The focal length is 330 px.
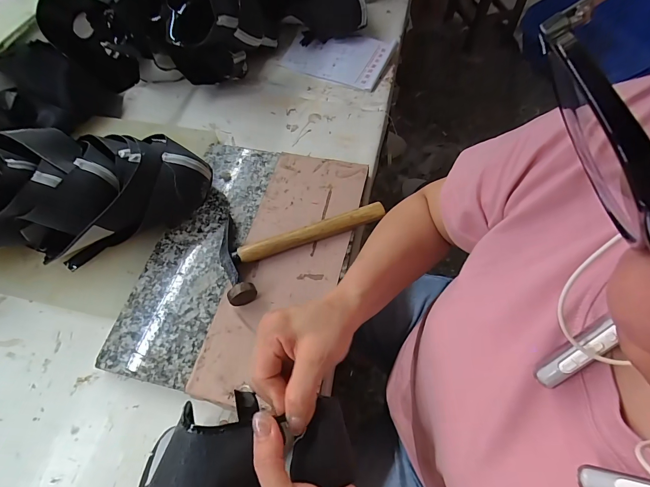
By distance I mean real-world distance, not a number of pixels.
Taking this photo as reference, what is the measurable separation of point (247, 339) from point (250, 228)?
0.160m

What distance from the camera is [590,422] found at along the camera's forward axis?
178 millimetres

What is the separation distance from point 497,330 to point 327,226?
269 millimetres

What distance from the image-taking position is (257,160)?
0.551 m

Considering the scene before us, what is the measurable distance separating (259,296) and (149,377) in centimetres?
15.9

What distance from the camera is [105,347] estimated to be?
16.34 inches

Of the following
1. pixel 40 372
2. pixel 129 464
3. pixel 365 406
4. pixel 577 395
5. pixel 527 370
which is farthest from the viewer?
pixel 365 406

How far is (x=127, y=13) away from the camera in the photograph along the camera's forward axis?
582 mm

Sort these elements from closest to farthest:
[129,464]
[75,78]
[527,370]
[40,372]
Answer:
1. [527,370]
2. [129,464]
3. [40,372]
4. [75,78]

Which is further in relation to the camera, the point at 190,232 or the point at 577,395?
the point at 190,232

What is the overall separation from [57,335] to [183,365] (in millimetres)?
200

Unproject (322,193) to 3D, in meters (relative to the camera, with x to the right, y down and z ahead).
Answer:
(-0.004, -0.078, 0.511)

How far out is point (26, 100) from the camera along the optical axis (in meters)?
0.545

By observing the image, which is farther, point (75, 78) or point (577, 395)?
point (75, 78)

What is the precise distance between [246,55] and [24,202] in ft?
1.515

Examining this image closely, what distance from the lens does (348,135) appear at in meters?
0.608

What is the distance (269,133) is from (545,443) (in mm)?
586

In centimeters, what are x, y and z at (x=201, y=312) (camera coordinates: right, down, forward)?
(-16.1, 9.0, 43.2)

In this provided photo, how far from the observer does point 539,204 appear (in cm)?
22.6

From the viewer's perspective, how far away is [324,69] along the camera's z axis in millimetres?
684

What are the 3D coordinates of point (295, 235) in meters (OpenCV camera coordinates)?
(-0.042, -0.011, 0.455)

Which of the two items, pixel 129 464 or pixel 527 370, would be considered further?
pixel 129 464

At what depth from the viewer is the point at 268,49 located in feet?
2.261
